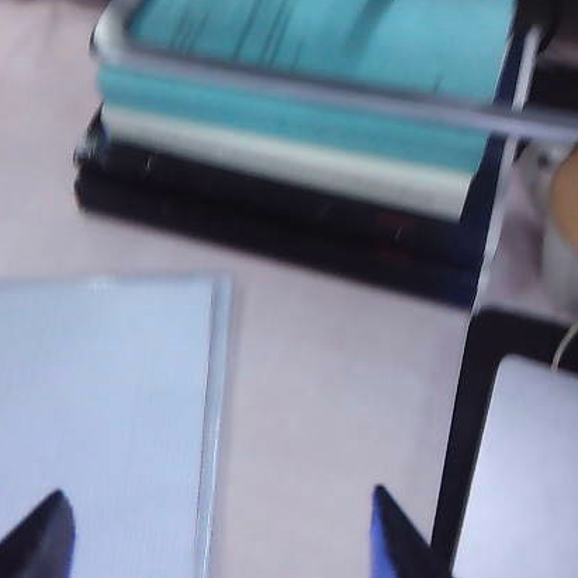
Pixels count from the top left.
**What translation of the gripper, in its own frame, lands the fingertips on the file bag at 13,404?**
6.5 in to the left, 8.2 in down, 8.7 in forward

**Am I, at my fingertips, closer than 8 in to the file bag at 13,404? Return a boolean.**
False

